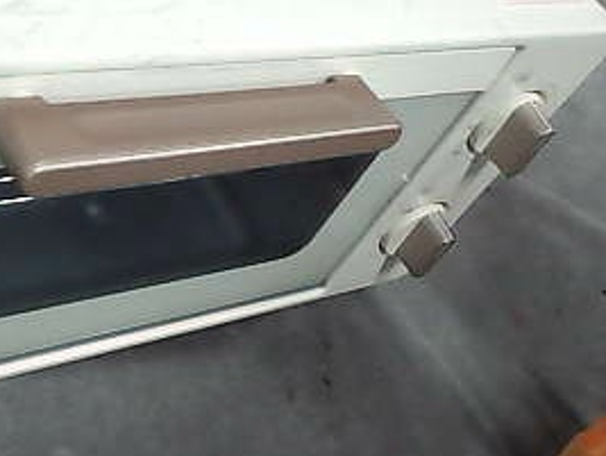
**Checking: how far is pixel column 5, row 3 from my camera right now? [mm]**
265 mm

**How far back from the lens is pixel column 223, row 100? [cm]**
30.2 cm

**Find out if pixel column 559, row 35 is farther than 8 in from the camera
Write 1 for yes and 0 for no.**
1

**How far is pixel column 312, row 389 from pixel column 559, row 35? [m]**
0.208 m

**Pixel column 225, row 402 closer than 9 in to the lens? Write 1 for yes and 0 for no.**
0

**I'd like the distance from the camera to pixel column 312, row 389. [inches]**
19.9 in

